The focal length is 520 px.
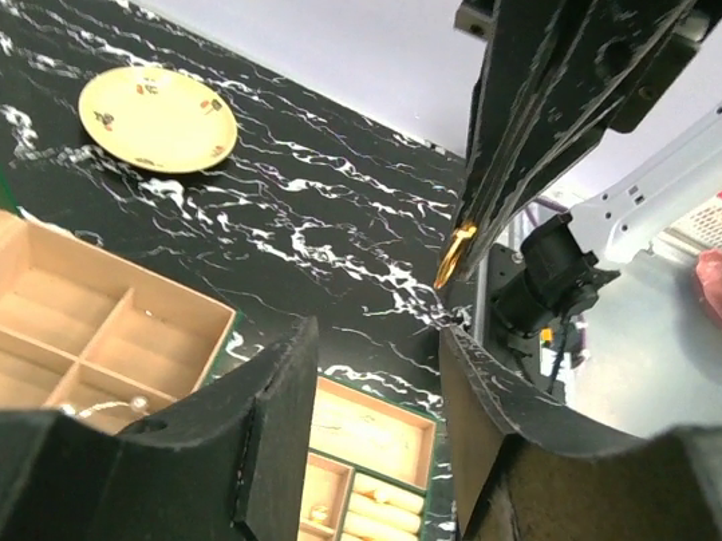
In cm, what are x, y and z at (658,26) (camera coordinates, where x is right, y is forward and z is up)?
(7.1, 12.0, 5.9)

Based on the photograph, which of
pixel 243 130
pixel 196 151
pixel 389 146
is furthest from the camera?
pixel 389 146

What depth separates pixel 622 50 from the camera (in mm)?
127

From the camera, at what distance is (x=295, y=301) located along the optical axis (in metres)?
0.51

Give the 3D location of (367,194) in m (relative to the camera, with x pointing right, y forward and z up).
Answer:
(0.009, 0.631, 0.091)

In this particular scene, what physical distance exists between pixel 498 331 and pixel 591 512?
1.787 feet

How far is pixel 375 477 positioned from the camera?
418mm

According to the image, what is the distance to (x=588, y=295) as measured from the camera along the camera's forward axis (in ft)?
1.59

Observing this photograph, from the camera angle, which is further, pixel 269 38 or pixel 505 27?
pixel 269 38

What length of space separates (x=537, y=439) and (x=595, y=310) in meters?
0.67

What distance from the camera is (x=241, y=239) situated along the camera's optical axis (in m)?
0.52

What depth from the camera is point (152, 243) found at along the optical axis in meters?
0.48

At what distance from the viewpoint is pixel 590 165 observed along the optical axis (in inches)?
31.26

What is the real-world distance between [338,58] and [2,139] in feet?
1.36

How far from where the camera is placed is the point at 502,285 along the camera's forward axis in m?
0.61

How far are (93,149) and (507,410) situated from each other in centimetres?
53.7

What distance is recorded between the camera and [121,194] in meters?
0.50

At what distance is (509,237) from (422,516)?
39.4cm

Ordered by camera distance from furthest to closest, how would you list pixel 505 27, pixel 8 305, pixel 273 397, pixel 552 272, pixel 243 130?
pixel 243 130
pixel 552 272
pixel 8 305
pixel 505 27
pixel 273 397

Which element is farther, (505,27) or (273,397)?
(505,27)

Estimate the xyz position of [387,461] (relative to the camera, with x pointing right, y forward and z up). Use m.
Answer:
(0.023, 0.447, -0.164)

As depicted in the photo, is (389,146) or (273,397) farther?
(389,146)

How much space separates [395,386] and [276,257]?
0.17 metres
